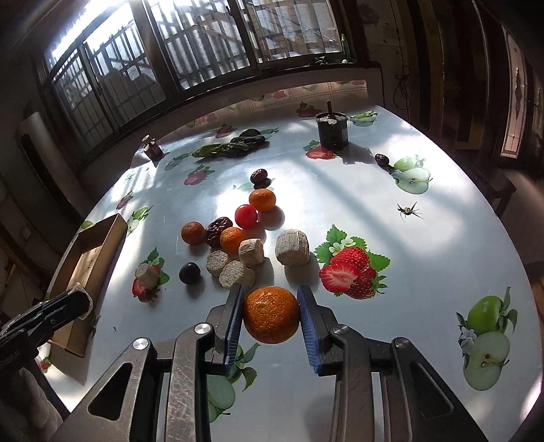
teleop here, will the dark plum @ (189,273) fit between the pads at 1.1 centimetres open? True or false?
false
